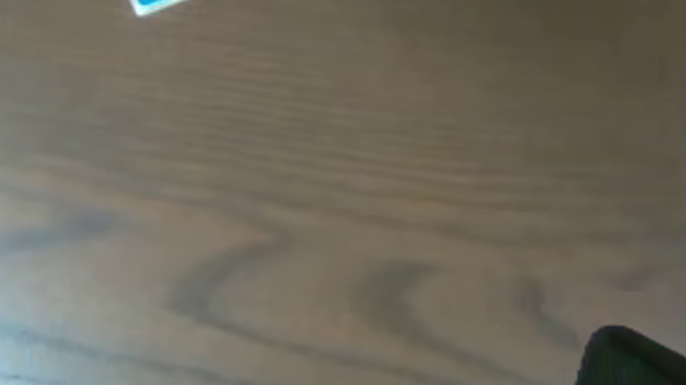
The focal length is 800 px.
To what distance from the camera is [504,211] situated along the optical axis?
43.3 cm

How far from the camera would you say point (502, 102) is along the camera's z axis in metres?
0.43

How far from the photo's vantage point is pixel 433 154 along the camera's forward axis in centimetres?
42.0

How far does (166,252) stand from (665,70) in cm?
27.6

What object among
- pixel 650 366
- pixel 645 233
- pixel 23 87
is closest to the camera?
pixel 650 366

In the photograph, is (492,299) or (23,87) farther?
(492,299)

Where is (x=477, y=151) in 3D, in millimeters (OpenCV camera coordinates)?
(66, -22, 427)

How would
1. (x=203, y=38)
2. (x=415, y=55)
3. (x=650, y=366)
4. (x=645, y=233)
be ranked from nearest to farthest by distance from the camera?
(x=650, y=366) < (x=203, y=38) < (x=415, y=55) < (x=645, y=233)

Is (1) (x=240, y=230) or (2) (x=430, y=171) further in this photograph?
(2) (x=430, y=171)

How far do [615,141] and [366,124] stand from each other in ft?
0.43

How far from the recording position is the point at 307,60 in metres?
0.40

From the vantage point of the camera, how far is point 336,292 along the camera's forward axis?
411 millimetres

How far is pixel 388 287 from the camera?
0.42m

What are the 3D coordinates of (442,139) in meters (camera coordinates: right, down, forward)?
(0.048, -0.028, 0.421)

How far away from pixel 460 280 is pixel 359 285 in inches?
2.05

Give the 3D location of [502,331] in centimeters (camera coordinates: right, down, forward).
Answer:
(7.7, 6.8, 43.7)

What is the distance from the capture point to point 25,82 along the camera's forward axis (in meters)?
0.36

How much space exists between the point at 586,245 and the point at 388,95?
0.422 feet

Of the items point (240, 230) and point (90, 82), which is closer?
point (90, 82)

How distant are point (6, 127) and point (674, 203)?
344 millimetres

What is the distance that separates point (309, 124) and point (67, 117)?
0.390 ft

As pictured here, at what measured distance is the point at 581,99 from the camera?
0.44 meters

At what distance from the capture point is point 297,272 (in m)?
0.40
